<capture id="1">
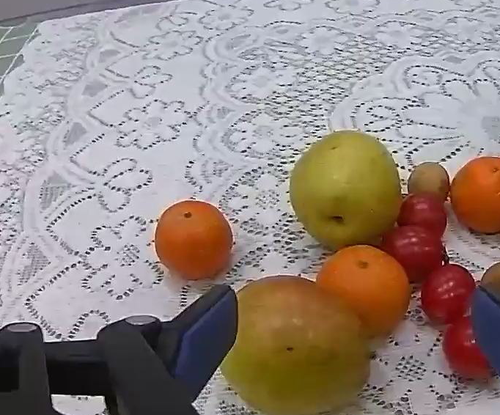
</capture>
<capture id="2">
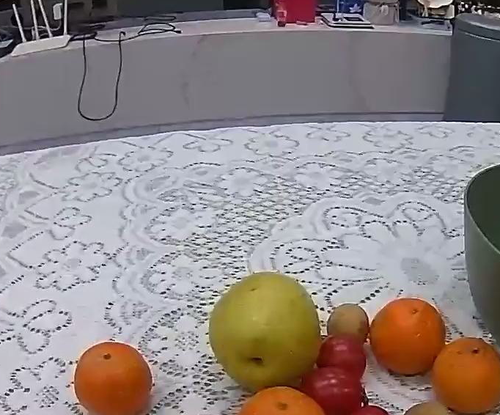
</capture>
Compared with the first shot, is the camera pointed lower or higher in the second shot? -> higher
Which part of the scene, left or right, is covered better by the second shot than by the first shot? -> right
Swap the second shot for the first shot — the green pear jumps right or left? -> right
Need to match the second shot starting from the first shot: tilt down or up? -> up
